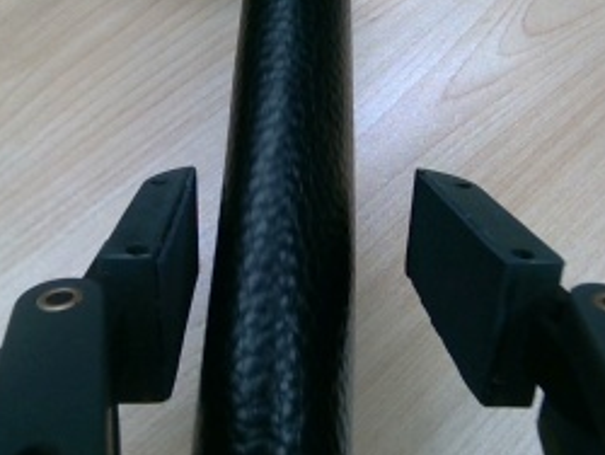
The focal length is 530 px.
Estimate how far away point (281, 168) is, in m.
0.09
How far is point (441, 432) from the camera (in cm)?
14.3
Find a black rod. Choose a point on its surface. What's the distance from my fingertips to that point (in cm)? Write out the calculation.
Where the fingertips would meet: pixel (299, 214), depth ≈ 11.4 cm
Black rod: pixel (274, 376), depth ≈ 7.3 cm
Forward = object depth - fingertip depth = 7.3 - 11.4 = -4.1 cm
Right of the fingertips ≈ -0.7 cm
Down from the fingertips ≈ 2.0 cm
Total distance = √(forward² + right² + down²) = √((-4.1)² + (-0.7)² + 2.0²) = 4.6 cm
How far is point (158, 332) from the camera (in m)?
0.08
